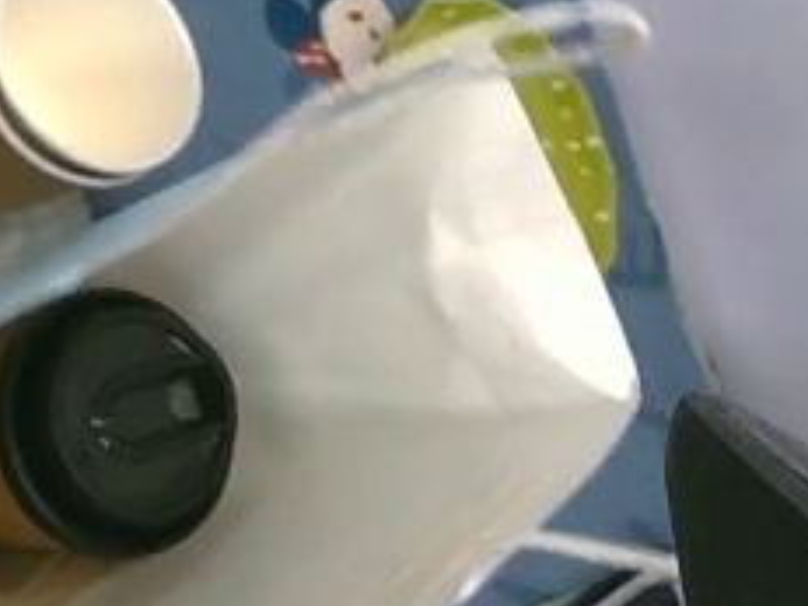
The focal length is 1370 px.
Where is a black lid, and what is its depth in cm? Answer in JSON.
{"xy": [113, 404], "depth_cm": 43.7}
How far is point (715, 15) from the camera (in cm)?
90.0
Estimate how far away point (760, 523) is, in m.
0.118
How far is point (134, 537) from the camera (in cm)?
43.5
